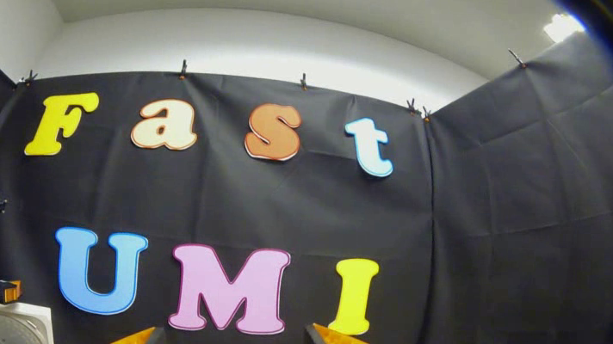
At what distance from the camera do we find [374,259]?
89.6 cm

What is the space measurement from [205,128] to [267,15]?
3.750ft

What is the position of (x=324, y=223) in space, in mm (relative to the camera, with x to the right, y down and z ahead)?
(62, 188, 895)

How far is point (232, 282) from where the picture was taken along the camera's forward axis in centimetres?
72.9

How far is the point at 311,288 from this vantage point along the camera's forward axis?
0.790 meters

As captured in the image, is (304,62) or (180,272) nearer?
(180,272)

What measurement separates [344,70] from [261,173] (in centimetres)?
86.2

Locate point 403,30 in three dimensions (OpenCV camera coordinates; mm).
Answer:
(792, -1187, 1719)

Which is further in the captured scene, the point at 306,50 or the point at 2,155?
the point at 306,50

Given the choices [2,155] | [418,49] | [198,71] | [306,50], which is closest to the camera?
[2,155]

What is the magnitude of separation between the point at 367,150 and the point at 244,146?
0.473m

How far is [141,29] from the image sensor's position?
1.140m

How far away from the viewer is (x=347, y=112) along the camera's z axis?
114.1 cm

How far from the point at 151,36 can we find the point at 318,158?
3.710 ft

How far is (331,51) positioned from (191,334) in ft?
5.334

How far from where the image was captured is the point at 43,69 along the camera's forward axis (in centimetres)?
78.3

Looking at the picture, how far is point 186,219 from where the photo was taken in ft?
2.529

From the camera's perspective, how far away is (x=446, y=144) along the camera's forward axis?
113.1cm

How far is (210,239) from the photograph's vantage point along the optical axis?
0.765 meters

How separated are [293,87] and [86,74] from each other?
0.911 meters

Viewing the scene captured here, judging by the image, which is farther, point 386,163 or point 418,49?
point 418,49

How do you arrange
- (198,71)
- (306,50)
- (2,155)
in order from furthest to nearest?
(306,50) > (198,71) > (2,155)

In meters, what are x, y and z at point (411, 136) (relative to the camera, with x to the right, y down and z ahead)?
(0.486, -0.192, 1.201)
